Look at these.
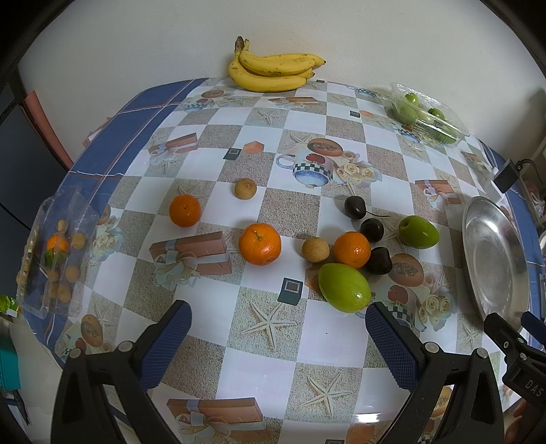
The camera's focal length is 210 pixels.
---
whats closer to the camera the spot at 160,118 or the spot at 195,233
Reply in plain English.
Between the spot at 195,233 and the spot at 160,118, the nearer to the camera turns out to be the spot at 195,233.
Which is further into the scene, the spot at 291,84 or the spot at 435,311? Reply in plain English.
Of the spot at 291,84 and the spot at 435,311, the camera is farther from the spot at 291,84.
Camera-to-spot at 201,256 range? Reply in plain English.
As far as I can tell, the spot at 201,256 is 21.4 cm from the camera.
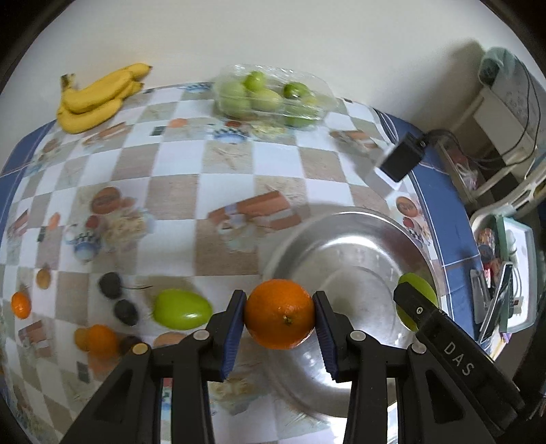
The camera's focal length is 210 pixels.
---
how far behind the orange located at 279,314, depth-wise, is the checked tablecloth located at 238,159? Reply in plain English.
The range offset of the checked tablecloth located at 238,159 beyond the orange located at 279,314 is 16.0 cm.
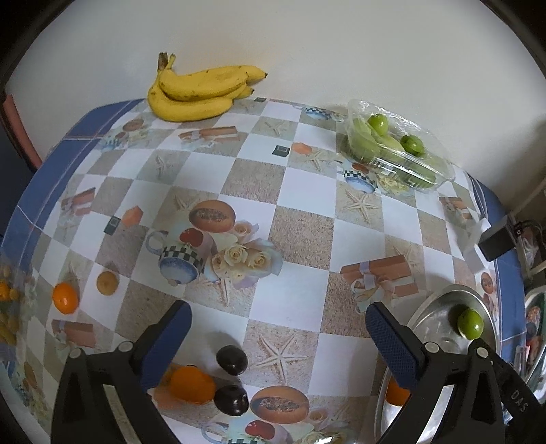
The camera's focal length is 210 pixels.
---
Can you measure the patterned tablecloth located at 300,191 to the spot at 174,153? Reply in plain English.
The estimated distance from the spot at 174,153 to the patterned tablecloth located at 300,191 is 18.9 cm.
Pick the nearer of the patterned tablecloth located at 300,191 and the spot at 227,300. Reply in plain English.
Of the spot at 227,300 and the patterned tablecloth located at 300,191, the one nearer the lens is the spot at 227,300.
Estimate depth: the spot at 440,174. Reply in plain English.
The distance between the camera and the spot at 440,174 comes out to 23.2 cm.
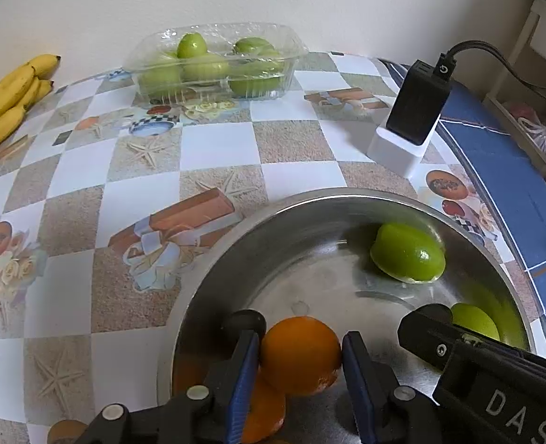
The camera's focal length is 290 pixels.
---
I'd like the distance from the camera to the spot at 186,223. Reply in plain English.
Measured from the camera, the spot at 186,223 is 19.9 cm away.
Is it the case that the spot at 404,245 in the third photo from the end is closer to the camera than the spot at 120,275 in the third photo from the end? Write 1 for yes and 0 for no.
0
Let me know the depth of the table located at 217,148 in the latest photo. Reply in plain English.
The table located at 217,148 in the latest photo sits 24.6 cm from the camera.
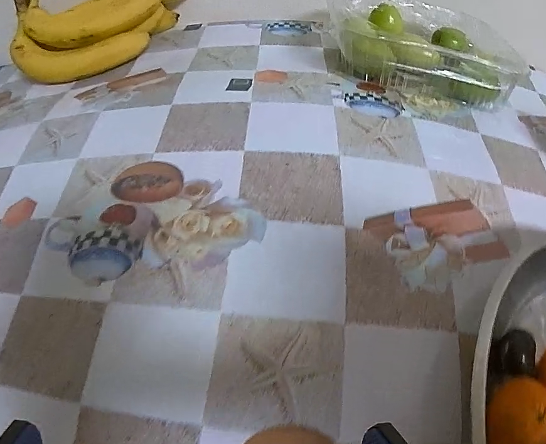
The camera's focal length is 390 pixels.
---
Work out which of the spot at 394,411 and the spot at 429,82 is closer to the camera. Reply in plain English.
Comparing the spot at 394,411 and the spot at 429,82, the smaller distance from the camera belongs to the spot at 394,411.
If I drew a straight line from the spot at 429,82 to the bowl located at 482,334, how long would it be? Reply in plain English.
The distance separating the spot at 429,82 and the bowl located at 482,334 is roughly 24.9 cm.
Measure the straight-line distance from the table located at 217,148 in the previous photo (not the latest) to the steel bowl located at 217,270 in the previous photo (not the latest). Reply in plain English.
Between the table located at 217,148 in the previous photo (not the latest) and the steel bowl located at 217,270 in the previous photo (not the latest), the distance is 13.3 cm.
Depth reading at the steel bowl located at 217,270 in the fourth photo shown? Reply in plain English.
Looking through the camera, the steel bowl located at 217,270 in the fourth photo shown is about 15.0 cm away.
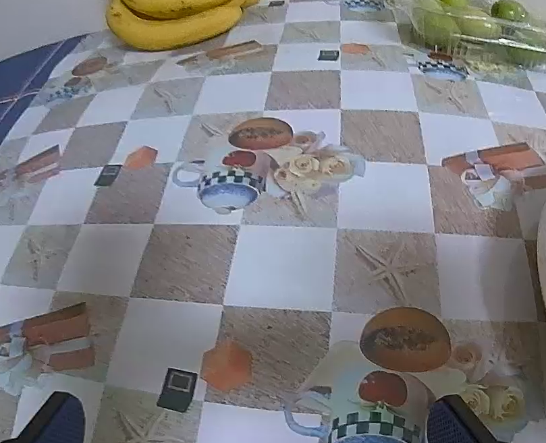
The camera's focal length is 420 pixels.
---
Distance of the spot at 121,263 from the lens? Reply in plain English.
The estimated depth of the spot at 121,263 from the camera is 28.3 cm.
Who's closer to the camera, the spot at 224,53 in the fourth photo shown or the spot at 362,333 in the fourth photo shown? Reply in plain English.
Of the spot at 224,53 in the fourth photo shown and the spot at 362,333 in the fourth photo shown, the shallower in depth is the spot at 362,333 in the fourth photo shown.
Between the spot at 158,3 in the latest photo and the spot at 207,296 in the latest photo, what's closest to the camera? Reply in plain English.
Weighing the spot at 158,3 in the latest photo against the spot at 207,296 in the latest photo for camera distance, the nearer is the spot at 207,296 in the latest photo.
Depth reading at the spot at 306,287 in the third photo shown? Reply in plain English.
Seen from the camera, the spot at 306,287 in the third photo shown lies at a depth of 19.6 cm.
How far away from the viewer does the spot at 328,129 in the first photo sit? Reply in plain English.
The spot at 328,129 in the first photo is at a depth of 30.2 cm.
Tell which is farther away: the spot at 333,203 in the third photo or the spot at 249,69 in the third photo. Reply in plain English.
Ranking the spot at 333,203 in the third photo and the spot at 249,69 in the third photo by depth, the farther comes out as the spot at 249,69 in the third photo.
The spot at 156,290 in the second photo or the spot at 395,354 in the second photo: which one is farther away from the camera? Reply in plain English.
Comparing how far the spot at 156,290 in the second photo and the spot at 395,354 in the second photo are from the camera, the farther is the spot at 156,290 in the second photo.
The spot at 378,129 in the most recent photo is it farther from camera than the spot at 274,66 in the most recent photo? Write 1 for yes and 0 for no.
0
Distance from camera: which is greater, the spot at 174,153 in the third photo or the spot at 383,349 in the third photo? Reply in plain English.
Of the spot at 174,153 in the third photo and the spot at 383,349 in the third photo, the one with the larger depth is the spot at 174,153 in the third photo.
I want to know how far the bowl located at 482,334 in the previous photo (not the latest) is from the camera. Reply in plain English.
As far as I can tell, the bowl located at 482,334 in the previous photo (not the latest) is 16.0 cm from the camera.
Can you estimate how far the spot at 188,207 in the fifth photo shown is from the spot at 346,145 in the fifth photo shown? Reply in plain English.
A string stretched from the spot at 346,145 in the fifth photo shown to the spot at 188,207 in the fifth photo shown would measure 12.4 cm.
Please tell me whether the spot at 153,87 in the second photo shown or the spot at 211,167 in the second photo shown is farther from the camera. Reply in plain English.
Of the spot at 153,87 in the second photo shown and the spot at 211,167 in the second photo shown, the more distant from the viewpoint is the spot at 153,87 in the second photo shown.
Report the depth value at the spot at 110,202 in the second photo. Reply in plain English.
As far as I can tell, the spot at 110,202 in the second photo is 19.9 cm from the camera.
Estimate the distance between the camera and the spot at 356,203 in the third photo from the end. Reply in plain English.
The scene depth at the spot at 356,203 in the third photo from the end is 18.5 cm.
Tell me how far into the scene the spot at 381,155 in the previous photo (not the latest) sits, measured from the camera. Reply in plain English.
The spot at 381,155 in the previous photo (not the latest) lies at roughly 27.5 cm from the camera.
